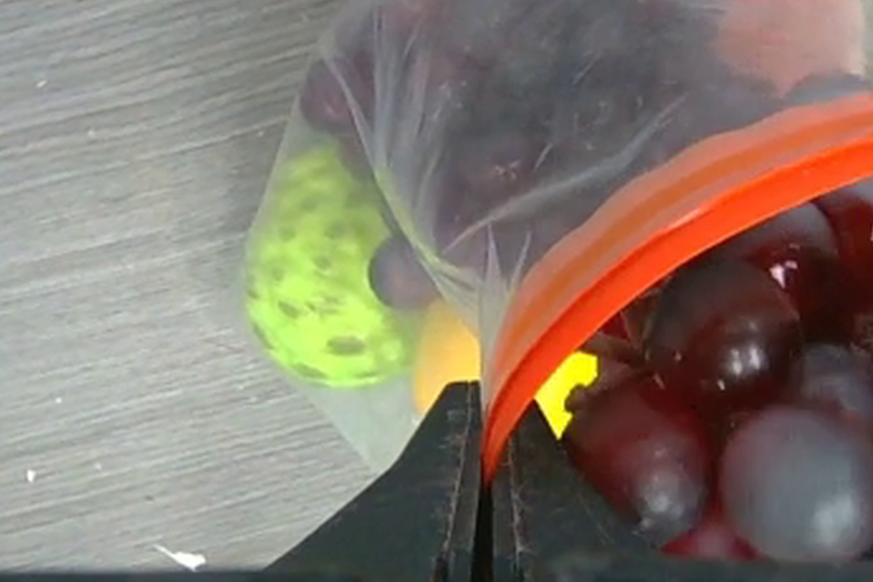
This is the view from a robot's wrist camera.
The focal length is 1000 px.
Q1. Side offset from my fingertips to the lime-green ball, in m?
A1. Approximately 0.057 m left.

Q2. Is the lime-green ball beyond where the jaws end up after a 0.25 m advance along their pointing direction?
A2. No

